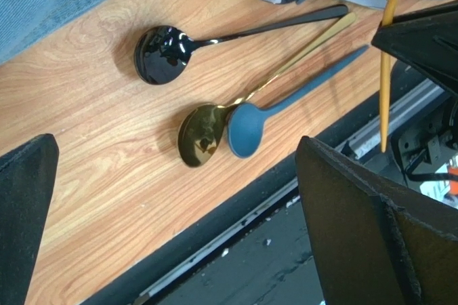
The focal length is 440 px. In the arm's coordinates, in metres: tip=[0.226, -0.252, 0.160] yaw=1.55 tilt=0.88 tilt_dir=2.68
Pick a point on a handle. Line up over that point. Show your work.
Handle: at (348, 19)
Where the gripper would land: (69, 97)
Error right in the image ≈ 0.247 m
Error up in the image ≈ 0.059 m
Image right, in the arm's axes = (cos(yaw), sin(yaw)) = (cos(1.55), sin(1.55)) = (0.021, 1.000)
Image up, in the arm's axes = (-sin(yaw), cos(yaw)) = (-1.000, 0.021)
Move = error right · image right + error up · image up = 0.247 · (0.021, 1.000) + 0.059 · (-1.000, 0.021) = (-0.054, 0.248) m
New position = tip + move = (0.226, -0.252) + (-0.054, 0.248) = (0.172, -0.004) m
Distance to move = √((-0.054)² + 0.248²) = 0.254 m
Lined up before moving (within 0.02 m)? 0.254 ≥ 0.02, so no
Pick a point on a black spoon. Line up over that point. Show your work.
Black spoon: at (167, 46)
Where the gripper would land: (69, 97)
Error right in the image ≈ 0.059 m
Error up in the image ≈ 0.034 m
Image right, in the arm's axes = (cos(yaw), sin(yaw)) = (cos(1.55), sin(1.55)) = (0.021, 1.000)
Image up, in the arm's axes = (-sin(yaw), cos(yaw)) = (-1.000, 0.021)
Move = error right · image right + error up · image up = 0.059 · (0.021, 1.000) + 0.034 · (-1.000, 0.021) = (-0.033, 0.060) m
New position = tip + move = (0.226, -0.252) + (-0.033, 0.060) = (0.193, -0.192) m
Distance to move = √((-0.033)² + 0.060²) = 0.068 m
Lined up before moving (within 0.02 m)? 0.068 ≥ 0.02, so no
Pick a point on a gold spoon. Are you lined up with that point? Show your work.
Gold spoon: at (203, 126)
Where the gripper would land: (69, 97)
Error right in the image ≈ 0.090 m
Error up in the image ≈ -0.022 m
Image right, in the arm's axes = (cos(yaw), sin(yaw)) = (cos(1.55), sin(1.55)) = (0.021, 1.000)
Image up, in the arm's axes = (-sin(yaw), cos(yaw)) = (-1.000, 0.021)
Move = error right · image right + error up · image up = 0.090 · (0.021, 1.000) + (-0.022) · (-1.000, 0.021) = (0.024, 0.090) m
New position = tip + move = (0.226, -0.252) + (0.024, 0.090) = (0.250, -0.162) m
Distance to move = √(0.024² + 0.090²) = 0.093 m
Lined up (within 0.02 m)? 0.093 ≥ 0.02, so no
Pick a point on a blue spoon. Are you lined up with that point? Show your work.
Blue spoon: at (248, 117)
Where the gripper would land: (69, 97)
Error right in the image ≈ 0.136 m
Error up in the image ≈ -0.021 m
Image right, in the arm's axes = (cos(yaw), sin(yaw)) = (cos(1.55), sin(1.55)) = (0.021, 1.000)
Image up, in the arm's axes = (-sin(yaw), cos(yaw)) = (-1.000, 0.021)
Move = error right · image right + error up · image up = 0.136 · (0.021, 1.000) + (-0.021) · (-1.000, 0.021) = (0.024, 0.136) m
New position = tip + move = (0.226, -0.252) + (0.024, 0.136) = (0.250, -0.116) m
Distance to move = √(0.024² + 0.136²) = 0.138 m
Lined up (within 0.02 m)? 0.138 ≥ 0.02, so no
